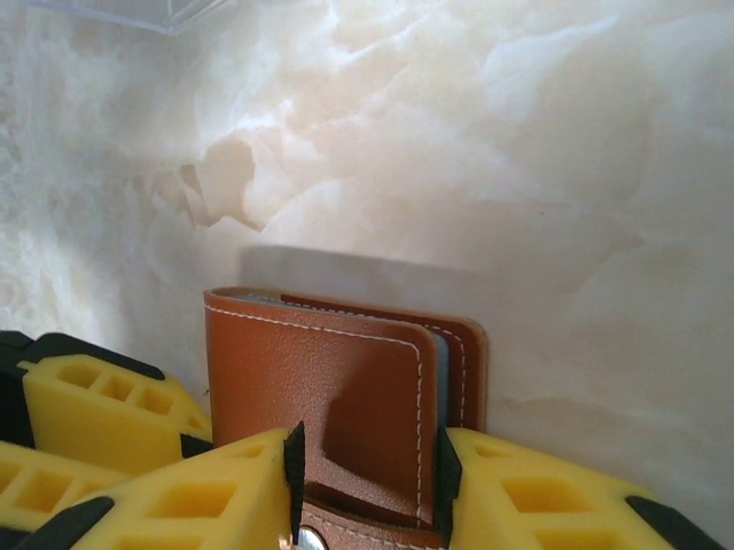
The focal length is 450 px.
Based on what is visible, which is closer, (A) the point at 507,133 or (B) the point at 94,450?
(A) the point at 507,133

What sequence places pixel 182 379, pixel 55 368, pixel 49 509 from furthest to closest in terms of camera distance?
1. pixel 182 379
2. pixel 55 368
3. pixel 49 509

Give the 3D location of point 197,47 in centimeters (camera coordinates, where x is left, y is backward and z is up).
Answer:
(5.3, -13.9, 7.2)

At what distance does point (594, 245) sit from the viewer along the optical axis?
0.076 metres

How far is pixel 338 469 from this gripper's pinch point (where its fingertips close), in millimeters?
9

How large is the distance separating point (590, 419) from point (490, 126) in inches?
2.22

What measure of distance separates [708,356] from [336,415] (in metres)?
0.067

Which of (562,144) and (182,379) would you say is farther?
(182,379)

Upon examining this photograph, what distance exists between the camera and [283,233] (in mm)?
124

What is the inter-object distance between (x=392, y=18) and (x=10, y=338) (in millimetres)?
140

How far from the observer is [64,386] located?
0.128 metres

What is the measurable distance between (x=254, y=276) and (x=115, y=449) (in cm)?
6.6

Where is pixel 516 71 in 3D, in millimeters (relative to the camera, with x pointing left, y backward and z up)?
(-27, -80, 37)

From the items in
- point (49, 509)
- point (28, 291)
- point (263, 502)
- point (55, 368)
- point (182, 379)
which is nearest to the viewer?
point (263, 502)

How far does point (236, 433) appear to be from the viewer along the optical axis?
4.72 inches

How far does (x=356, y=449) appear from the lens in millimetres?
94

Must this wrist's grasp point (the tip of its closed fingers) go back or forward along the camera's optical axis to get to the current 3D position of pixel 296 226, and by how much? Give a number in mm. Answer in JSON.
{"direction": "forward", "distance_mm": 27}

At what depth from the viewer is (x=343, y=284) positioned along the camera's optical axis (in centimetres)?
11.2

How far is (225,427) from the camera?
12.3 cm

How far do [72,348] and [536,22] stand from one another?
155mm

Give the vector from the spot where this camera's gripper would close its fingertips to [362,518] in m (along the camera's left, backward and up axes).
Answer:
(0.002, -0.001, -0.015)

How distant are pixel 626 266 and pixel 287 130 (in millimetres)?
86

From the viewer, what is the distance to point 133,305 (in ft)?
0.614

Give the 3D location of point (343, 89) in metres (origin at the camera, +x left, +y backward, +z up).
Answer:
(0.006, -0.105, 0.044)

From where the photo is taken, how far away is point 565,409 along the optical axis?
0.269 feet

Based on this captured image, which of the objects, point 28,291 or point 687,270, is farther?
point 28,291

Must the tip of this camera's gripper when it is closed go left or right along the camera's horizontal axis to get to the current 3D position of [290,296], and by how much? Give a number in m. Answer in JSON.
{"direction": "left", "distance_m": 0.021}
